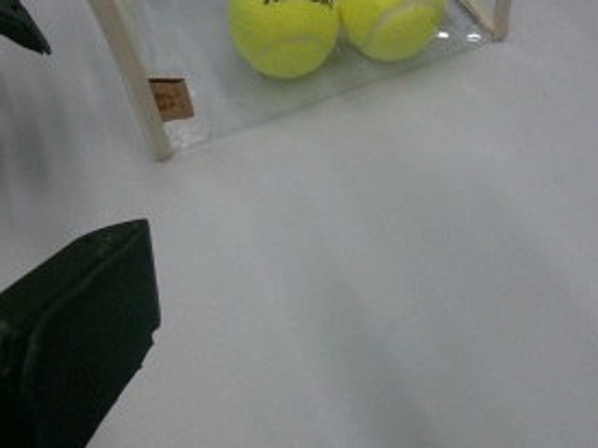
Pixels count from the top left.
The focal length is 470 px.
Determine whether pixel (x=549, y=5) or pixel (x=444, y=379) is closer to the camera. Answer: pixel (x=444, y=379)
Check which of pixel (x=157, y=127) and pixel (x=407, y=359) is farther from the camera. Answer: pixel (x=157, y=127)
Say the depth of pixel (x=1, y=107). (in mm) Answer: 319
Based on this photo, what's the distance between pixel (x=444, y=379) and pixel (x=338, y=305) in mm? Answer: 62
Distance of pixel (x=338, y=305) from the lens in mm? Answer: 241
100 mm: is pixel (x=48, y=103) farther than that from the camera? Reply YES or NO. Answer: YES
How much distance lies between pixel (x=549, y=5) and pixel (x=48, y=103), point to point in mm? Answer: 356
